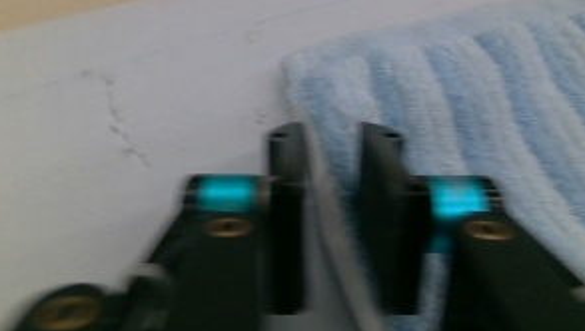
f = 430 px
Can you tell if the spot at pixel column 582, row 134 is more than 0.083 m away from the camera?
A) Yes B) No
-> A
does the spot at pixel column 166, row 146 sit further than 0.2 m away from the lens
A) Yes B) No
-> B
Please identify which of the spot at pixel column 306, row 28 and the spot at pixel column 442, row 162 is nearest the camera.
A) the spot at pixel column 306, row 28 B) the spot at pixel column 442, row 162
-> B
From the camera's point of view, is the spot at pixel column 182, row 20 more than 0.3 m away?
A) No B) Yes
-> A
